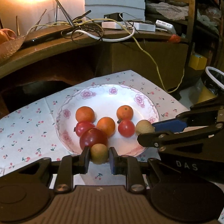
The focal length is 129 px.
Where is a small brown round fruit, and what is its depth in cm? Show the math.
Position in the image: (99, 153)
Endpoints: (98, 143), (100, 164)
Size in pixels = sqrt((100 - 98)**2 + (164 - 143)**2) = 21 px
Actual size ~ 2.5 cm
Distance from the camera = focal length * actual size / size in pixels = 129 * 2.5 / 21 = 15.4 cm
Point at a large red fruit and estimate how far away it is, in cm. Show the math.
Position in the image: (92, 138)
Endpoints: (79, 139), (106, 135)
Size in pixels = sqrt((106 - 79)**2 + (139 - 135)**2) = 27 px
Actual size ~ 3.9 cm
Distance from the camera = focal length * actual size / size in pixels = 129 * 3.9 / 27 = 18.6 cm
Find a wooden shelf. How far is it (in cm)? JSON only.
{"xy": [47, 50], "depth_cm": 24.3}
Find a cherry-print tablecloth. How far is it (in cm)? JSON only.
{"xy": [21, 124], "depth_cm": 26.4}
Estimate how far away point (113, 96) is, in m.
0.28
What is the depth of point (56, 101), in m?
0.31
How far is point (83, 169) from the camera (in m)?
0.11
